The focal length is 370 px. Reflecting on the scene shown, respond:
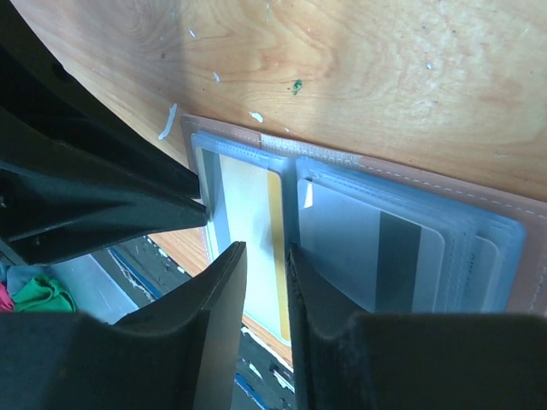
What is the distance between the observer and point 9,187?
0.454 ft

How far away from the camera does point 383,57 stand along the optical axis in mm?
101

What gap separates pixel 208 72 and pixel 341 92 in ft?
0.22

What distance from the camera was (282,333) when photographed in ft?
0.63

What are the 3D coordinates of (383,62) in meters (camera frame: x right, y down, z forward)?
(0.031, -0.040, 0.101)

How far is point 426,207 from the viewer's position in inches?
4.11

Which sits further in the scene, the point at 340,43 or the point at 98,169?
the point at 98,169

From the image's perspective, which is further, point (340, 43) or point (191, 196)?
point (191, 196)

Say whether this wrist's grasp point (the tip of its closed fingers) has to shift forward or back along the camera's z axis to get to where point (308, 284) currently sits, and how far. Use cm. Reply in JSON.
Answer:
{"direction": "back", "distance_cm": 5.0}

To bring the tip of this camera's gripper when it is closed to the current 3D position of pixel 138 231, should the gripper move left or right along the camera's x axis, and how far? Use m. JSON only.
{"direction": "left", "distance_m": 0.058}

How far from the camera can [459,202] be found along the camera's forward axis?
3.96 inches

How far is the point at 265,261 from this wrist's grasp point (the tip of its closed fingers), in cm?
2.2

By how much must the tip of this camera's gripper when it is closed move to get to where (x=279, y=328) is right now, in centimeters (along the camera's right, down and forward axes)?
(0.7, 4.6, 4.4)

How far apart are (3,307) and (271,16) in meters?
0.87

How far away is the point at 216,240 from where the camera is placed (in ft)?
0.62

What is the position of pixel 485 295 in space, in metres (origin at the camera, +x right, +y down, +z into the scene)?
(0.060, 0.026, 0.103)

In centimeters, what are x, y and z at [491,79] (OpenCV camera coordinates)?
(5.1, -2.9, 8.4)

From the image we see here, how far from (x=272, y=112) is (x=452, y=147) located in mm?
67

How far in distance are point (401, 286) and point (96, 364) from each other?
10.0 centimetres

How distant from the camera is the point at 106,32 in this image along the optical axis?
0.20 metres

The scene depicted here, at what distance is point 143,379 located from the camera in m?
0.05

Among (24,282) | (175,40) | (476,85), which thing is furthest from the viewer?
(24,282)

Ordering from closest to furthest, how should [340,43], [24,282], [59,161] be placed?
[340,43]
[59,161]
[24,282]

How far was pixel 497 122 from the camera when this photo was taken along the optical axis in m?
0.09

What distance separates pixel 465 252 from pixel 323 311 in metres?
0.05

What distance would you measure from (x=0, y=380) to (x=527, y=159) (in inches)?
4.04

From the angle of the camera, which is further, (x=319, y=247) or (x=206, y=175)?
(x=206, y=175)
